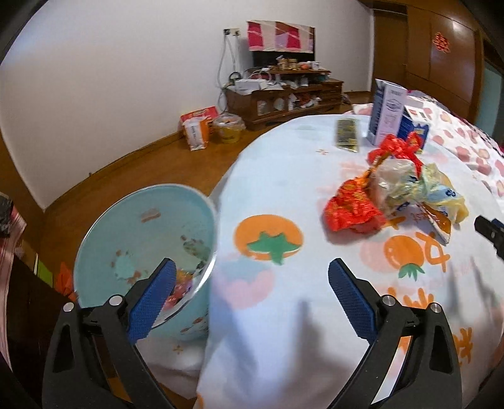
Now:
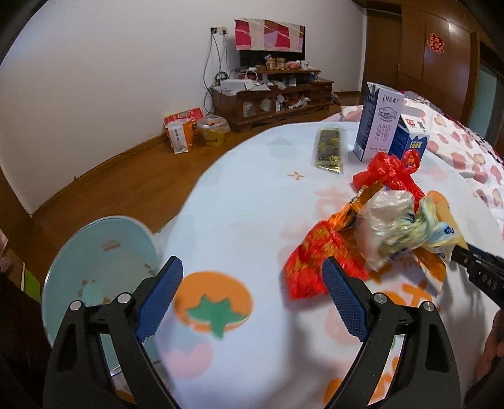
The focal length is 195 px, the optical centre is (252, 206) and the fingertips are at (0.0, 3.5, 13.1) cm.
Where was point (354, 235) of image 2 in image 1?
[370, 191]
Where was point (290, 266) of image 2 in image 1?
[329, 209]
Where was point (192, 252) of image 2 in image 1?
[246, 202]
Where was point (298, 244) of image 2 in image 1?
[331, 197]
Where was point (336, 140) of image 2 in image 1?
[352, 127]
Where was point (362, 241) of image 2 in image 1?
[374, 195]
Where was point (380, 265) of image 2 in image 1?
[389, 214]
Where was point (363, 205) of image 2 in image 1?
[375, 170]
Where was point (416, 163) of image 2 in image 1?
[419, 144]
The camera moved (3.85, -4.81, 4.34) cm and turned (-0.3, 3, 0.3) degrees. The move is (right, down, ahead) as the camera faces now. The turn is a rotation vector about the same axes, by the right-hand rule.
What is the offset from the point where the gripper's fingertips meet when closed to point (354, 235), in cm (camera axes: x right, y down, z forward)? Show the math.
In image 1: (370, 191)
Lens distortion: too large to triangulate
Depth by eye ≈ 15.9 cm
Right of the camera ≈ 9.4 cm
Down from the camera ≈ 2.6 cm
Offset = (right, down, depth) - fingertips = (9.4, 2.6, 15.9) - (0.0, 3.5, 13.1) = (9.4, -0.9, 2.8) cm
Would closing now pinch that exact spot? no
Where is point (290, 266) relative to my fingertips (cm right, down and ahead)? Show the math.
In image 1: (329, 209)
Lens distortion: too large to triangulate
Depth by eye ≈ 14.8 cm
Right of the camera ≈ 3.0 cm
Down from the camera ≈ 4.8 cm
Offset = (right, down, depth) - fingertips = (3.0, 4.8, 14.8) - (0.0, 3.5, 13.1) = (3.0, 1.3, 1.7) cm
Would closing now pinch that exact spot? maybe
